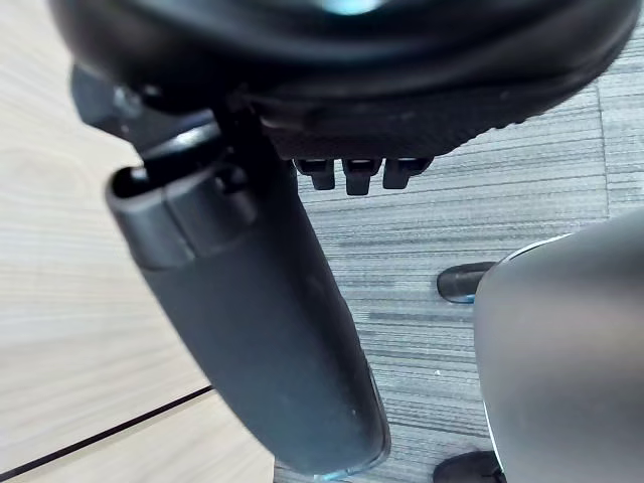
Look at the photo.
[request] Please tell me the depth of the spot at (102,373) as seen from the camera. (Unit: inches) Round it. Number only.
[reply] 12
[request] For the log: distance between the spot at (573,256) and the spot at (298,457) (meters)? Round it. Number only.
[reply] 0.15
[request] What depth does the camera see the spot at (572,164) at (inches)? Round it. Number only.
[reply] 20
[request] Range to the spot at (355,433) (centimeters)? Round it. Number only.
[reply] 8
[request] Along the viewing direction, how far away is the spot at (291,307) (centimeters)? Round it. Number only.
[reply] 6
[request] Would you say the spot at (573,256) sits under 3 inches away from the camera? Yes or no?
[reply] No.
